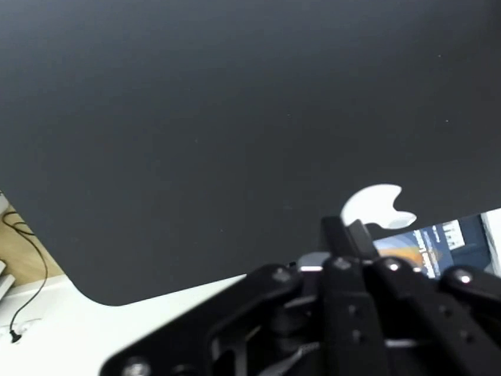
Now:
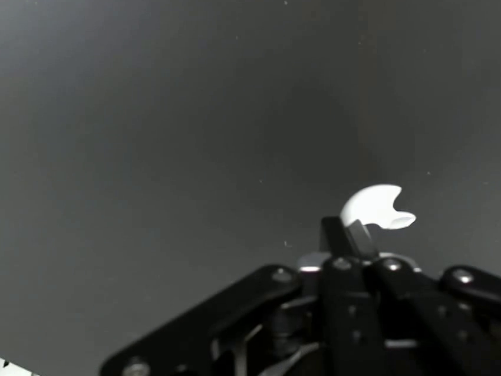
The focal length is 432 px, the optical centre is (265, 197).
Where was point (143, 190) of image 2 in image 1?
[117, 76]
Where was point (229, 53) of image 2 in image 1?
[184, 3]
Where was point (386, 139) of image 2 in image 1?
[265, 83]
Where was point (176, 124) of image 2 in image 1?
[147, 37]
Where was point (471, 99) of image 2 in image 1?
[315, 71]
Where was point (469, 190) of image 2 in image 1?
[314, 136]
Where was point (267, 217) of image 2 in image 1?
[188, 119]
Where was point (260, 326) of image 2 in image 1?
on the gripper
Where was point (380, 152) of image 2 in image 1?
[261, 91]
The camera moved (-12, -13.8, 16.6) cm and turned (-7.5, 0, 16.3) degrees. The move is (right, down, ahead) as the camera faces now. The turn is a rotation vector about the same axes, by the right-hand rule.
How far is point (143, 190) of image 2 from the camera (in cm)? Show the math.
Same point in image 1: (117, 76)
Lens distortion: small
With the camera's turn undone = (117, 76) rotated by (7.5, 0, -16.3) degrees = (74, 63)
Disparity in y = 63 - 190 = -127 px
Pixels from centre = 63 - 197 = -134 px
Depth = (focal length * move down - pixels from centre * move ahead) / disparity = (432 * (-13.8) - (-134) * 16.6) / (-127) = (-5961.6 - (-2224.4)) / (-127) = -3737.2 / (-127) = 29.4 cm
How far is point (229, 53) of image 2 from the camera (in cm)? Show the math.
Same point in image 1: (184, 3)
Lens distortion: small
With the camera's turn undone = (184, 3) rotated by (7.5, 0, -16.3) degrees = (116, -35)
Disparity in x = 116 - 229 = -113 px
Pixels from centre = 116 - 265 = -149 px
Depth = (focal length * move right - pixels from centre * move ahead) / disparity = (432 * (-12) - (-149) * 16.6) / (-113) = (-5184 - (-2473.4)) / (-113) = -2710.6 / (-113) = 24.0 cm
